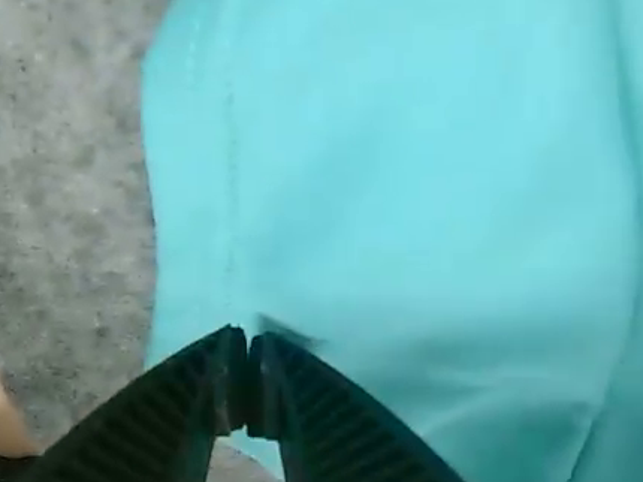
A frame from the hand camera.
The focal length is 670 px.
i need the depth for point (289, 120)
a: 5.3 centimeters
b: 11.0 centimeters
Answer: b: 11.0 centimeters
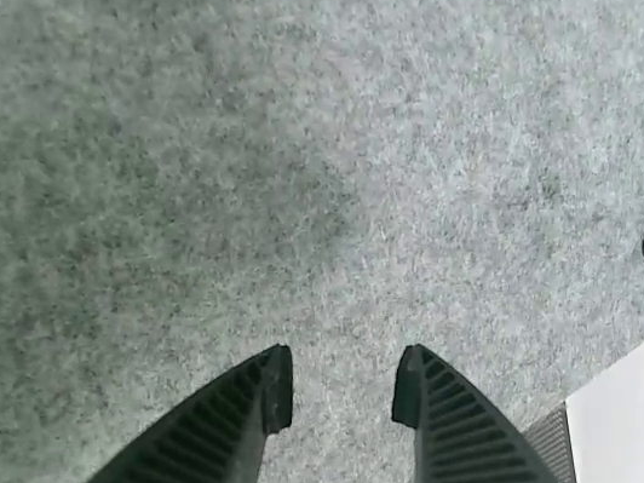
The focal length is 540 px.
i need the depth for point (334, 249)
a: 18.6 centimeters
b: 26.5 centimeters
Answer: a: 18.6 centimeters
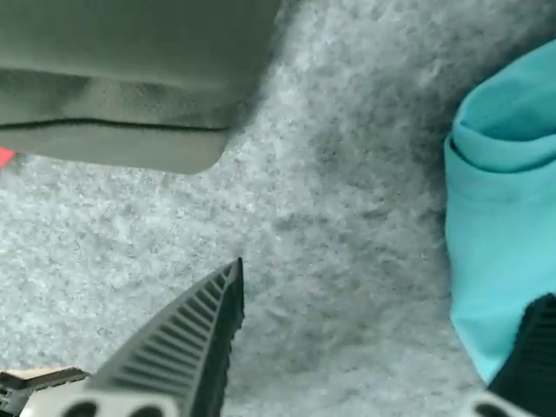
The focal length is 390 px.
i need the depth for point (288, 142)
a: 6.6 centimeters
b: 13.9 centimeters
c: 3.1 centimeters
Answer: b: 13.9 centimeters
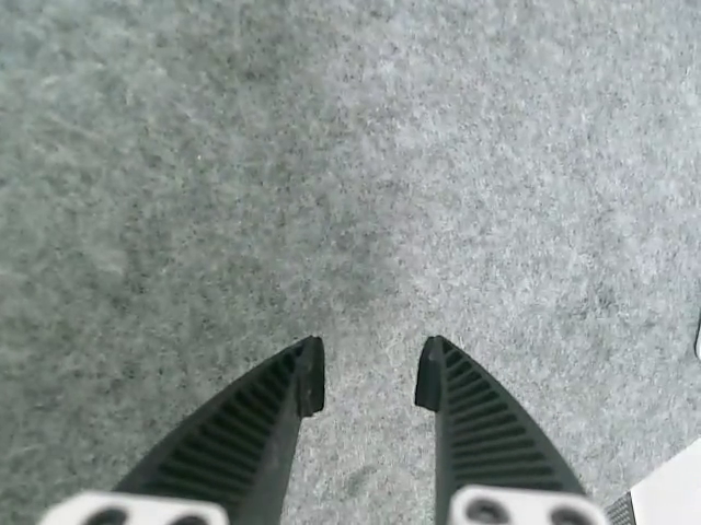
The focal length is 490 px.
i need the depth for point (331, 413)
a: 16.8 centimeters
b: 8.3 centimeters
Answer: a: 16.8 centimeters
